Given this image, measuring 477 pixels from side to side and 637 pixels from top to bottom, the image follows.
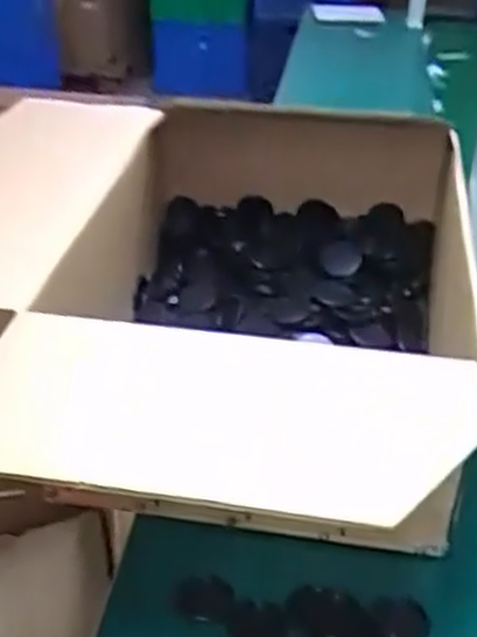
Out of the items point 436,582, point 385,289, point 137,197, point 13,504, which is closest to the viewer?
point 436,582

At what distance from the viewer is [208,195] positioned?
1277 mm

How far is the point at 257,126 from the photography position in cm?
118.7

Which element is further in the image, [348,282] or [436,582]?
[348,282]

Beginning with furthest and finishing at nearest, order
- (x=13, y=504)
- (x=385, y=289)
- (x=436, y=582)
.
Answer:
(x=13, y=504) → (x=385, y=289) → (x=436, y=582)

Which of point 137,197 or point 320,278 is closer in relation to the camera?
point 320,278

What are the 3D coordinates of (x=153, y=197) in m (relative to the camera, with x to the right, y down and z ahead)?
(-0.128, -0.179, 1.308)

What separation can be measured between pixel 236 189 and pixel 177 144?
108mm

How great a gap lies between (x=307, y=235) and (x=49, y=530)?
733 millimetres

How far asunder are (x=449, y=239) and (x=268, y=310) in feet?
0.799

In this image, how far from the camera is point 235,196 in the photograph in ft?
4.143

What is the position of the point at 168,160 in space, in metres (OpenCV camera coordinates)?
(-0.098, -0.220, 1.231)

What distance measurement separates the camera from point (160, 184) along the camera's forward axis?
1.279 meters

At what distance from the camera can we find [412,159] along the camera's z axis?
1.181 meters

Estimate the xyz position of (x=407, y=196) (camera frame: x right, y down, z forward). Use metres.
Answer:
(0.227, -0.163, 1.188)

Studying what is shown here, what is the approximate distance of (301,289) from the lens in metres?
1.093

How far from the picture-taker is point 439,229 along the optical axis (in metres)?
1.113

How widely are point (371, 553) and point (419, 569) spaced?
4.5 cm

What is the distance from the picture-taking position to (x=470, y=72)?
7.699 feet

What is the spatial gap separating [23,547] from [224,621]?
90.6 centimetres

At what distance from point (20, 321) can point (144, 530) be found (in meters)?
0.253

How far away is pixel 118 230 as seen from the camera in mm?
1368

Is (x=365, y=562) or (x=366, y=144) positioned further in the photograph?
(x=366, y=144)
